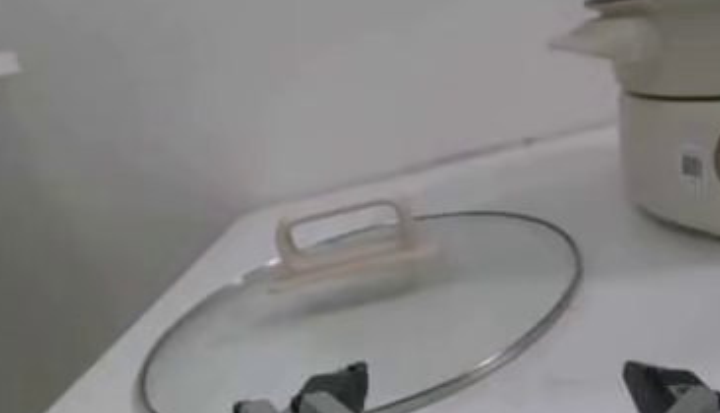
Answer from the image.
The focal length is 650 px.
Estimate the true distance between the spot at <673, 40> and the spot at <498, 295>.
Answer: 17.8 centimeters
between the spot at <628, 294> and the spot at <160, 290> which is further from camera
Answer: The spot at <160, 290>
Tell me the distance from the viewpoint to the spot at <673, 40>.
Answer: 33.4 centimeters
How much farther into the scene does the spot at <40, 118> lie than the spot at <498, 295>?
Answer: 43.7 centimeters
